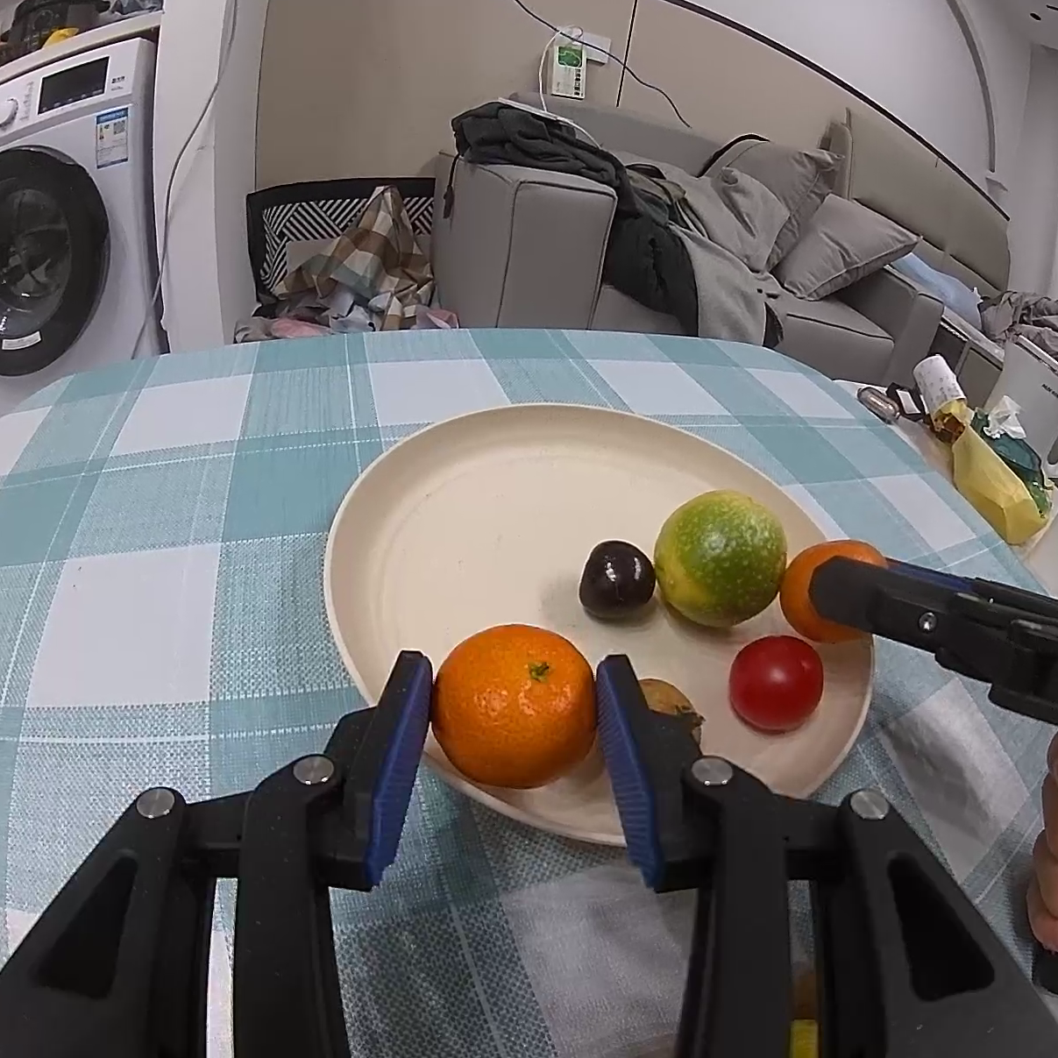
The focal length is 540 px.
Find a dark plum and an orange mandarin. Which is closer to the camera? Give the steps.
Dark plum: pixel (618, 578), depth ≈ 17.4 cm
Orange mandarin: pixel (515, 706), depth ≈ 11.1 cm
Comparison: 11.1 < 17.4
Closer to the camera: orange mandarin
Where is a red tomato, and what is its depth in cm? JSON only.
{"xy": [776, 682], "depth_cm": 14.5}
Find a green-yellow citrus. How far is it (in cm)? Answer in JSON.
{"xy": [721, 557], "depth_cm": 16.1}
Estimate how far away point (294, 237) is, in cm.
116.4
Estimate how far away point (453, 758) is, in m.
0.12
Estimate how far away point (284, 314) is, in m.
1.21
